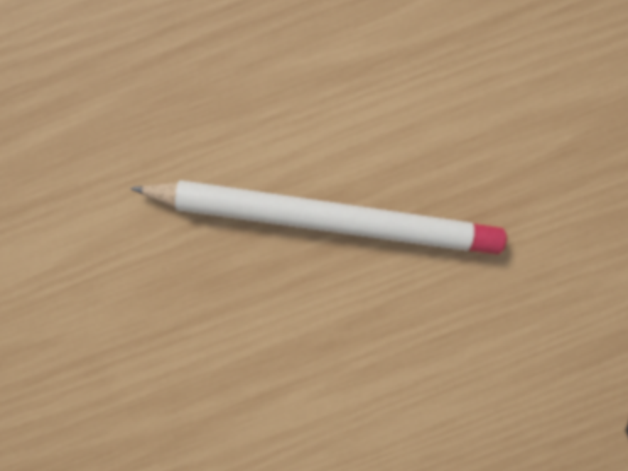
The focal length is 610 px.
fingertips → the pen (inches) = 2.7
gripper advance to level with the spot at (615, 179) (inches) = 3.4
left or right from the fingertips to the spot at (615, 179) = right
